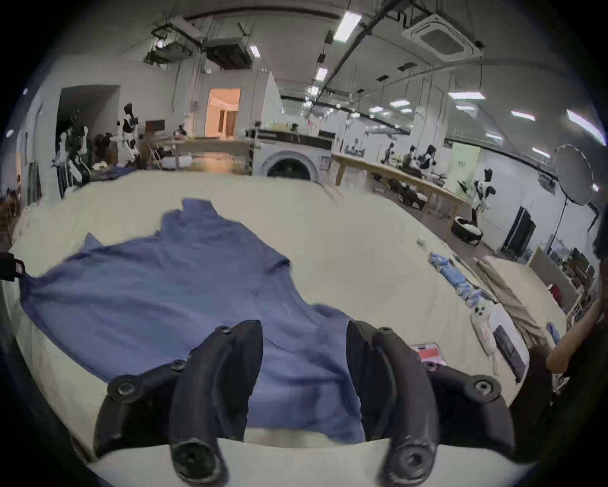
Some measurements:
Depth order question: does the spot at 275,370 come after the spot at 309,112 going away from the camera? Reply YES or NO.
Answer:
NO
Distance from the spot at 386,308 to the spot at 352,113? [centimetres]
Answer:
816.2 cm
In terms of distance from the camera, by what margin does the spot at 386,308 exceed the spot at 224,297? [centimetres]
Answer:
3.7 cm
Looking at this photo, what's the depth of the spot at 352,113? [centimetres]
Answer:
603.6 cm
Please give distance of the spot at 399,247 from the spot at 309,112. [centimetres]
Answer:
800.5 cm
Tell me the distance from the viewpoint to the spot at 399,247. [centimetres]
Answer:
48.9 cm
